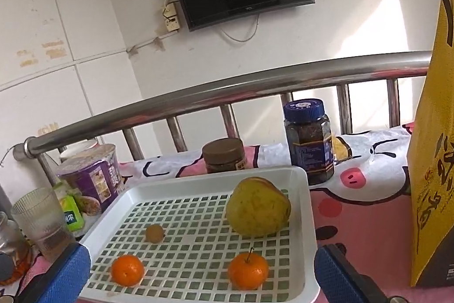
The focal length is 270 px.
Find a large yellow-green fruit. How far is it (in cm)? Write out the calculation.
Pixel: (258, 210)
Edge pixels: (231, 194), (285, 225)
Span in pixels = √((285 - 231)² + (225 - 194)²) = 62 px
Actual span ≈ 7.0 cm
Depth = focal length × actual span / span in pixels = 270 × 7.0 / 62 = 30.5 cm
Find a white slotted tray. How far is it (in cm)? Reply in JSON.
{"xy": [185, 281], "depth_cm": 27.7}
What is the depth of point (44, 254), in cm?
38.3
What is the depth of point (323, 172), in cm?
37.7
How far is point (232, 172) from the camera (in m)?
0.423
